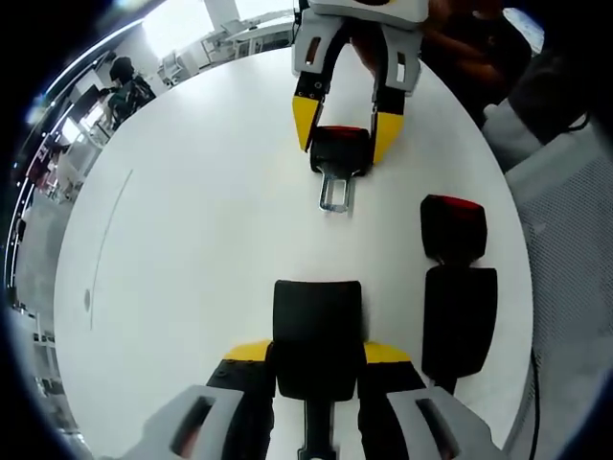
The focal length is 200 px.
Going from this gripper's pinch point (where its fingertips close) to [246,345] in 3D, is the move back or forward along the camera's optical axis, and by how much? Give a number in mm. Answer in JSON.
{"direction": "back", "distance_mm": 21}

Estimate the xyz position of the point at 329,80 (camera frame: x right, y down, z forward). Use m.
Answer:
(0.012, -0.129, 0.121)

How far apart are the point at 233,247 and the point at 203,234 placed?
0.123 ft

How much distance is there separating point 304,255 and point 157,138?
0.369 meters

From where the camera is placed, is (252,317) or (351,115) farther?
(351,115)

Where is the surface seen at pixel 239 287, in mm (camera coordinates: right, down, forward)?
(-57, 33, 145)

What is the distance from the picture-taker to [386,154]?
17.2 cm

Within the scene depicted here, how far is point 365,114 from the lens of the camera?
196 mm

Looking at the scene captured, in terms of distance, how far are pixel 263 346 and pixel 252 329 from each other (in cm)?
4.4

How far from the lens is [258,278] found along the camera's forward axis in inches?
5.76

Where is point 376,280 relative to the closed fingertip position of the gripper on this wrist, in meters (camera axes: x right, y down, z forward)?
(0.040, -0.033, 0.021)

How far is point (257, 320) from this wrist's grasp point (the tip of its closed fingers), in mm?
50

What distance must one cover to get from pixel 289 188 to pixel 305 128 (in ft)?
0.174

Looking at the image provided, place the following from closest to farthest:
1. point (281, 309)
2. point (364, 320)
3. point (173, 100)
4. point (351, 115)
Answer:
point (281, 309), point (364, 320), point (351, 115), point (173, 100)

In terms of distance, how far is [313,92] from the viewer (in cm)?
12.3

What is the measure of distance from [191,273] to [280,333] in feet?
0.351

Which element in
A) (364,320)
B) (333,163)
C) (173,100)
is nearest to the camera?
(364,320)

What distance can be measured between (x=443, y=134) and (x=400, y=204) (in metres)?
0.128

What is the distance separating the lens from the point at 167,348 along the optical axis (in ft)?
0.434

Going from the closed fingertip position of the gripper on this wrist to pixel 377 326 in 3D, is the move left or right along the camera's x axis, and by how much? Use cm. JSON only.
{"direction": "right", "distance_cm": 3.9}

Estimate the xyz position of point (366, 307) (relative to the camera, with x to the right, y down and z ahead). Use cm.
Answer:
(3.5, 4.3, 13.1)

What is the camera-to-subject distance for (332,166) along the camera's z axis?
0.506 ft

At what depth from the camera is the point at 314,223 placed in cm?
15.6

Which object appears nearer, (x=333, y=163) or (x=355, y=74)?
(x=333, y=163)

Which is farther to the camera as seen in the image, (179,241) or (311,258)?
(179,241)

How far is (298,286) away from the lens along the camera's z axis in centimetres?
10.9

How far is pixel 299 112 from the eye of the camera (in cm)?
13.4
